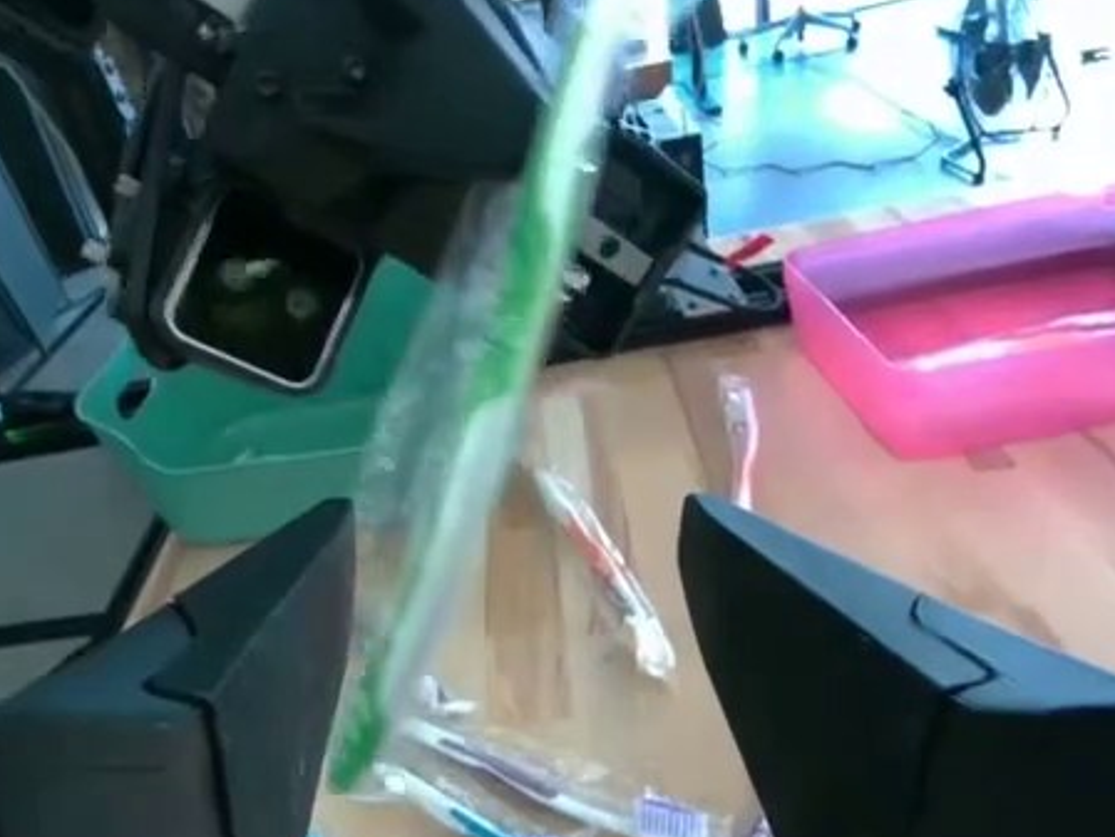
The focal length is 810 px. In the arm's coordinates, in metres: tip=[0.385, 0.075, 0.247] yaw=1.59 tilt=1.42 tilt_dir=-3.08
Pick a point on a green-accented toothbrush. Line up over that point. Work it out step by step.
Green-accented toothbrush: pixel (445, 542)
Where the gripper would land: below the image
Gap right in the image ≈ -0.016 m
Gap up in the image ≈ 0.015 m
Image right, in the arm's axes = (cos(yaw), sin(yaw)) = (cos(1.59), sin(1.59)) = (-0.019, 1.000)
Image up, in the arm's axes = (-sin(yaw), cos(yaw)) = (-1.000, -0.019)
Move = gap right × image right + gap up × image up = -0.016 × (-0.019, 1.000) + 0.015 × (-1.000, -0.019) = (-0.015, -0.016) m
Goal = tip + move = (0.385, 0.075) + (-0.015, -0.016) = (0.370, 0.059) m
Length of the move = √((-0.015)² + (-0.016)²) = 0.022 m
Lined up before moving (within 0.02 m)? 0.022 ≥ 0.02, so no
